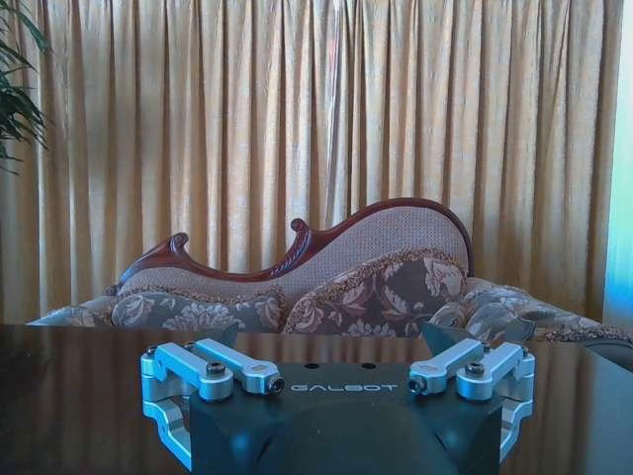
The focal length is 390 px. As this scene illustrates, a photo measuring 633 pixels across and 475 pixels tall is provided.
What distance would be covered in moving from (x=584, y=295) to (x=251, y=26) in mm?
2544

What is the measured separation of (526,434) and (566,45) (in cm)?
266.5

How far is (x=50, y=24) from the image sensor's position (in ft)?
7.498

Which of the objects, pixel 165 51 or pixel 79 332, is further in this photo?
pixel 165 51

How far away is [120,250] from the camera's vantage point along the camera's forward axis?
2.400 m

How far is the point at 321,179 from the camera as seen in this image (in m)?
2.311

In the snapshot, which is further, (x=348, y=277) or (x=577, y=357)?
(x=348, y=277)

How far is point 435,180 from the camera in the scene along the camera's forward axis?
7.644ft

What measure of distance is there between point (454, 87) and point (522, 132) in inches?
19.14

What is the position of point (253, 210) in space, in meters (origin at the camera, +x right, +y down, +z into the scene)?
(-0.351, -0.178, 2.333)

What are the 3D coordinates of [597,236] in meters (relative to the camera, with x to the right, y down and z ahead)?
(1.682, -0.022, 2.260)

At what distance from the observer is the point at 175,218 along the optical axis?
7.772 ft

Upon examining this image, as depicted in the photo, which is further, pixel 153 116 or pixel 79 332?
pixel 153 116

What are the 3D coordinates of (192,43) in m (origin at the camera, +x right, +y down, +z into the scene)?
(-0.710, -1.167, 2.281)

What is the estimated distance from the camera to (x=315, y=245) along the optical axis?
1825mm

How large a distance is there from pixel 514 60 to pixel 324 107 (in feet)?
3.808

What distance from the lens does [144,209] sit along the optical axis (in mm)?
2371

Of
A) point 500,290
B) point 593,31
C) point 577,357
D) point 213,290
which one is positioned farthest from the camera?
point 593,31

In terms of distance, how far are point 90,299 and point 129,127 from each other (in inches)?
42.82

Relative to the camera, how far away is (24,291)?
7.812ft

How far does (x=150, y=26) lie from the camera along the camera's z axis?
2.279 metres

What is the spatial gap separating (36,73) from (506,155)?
286.0 centimetres

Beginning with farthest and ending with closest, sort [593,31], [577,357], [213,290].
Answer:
[593,31] > [213,290] > [577,357]
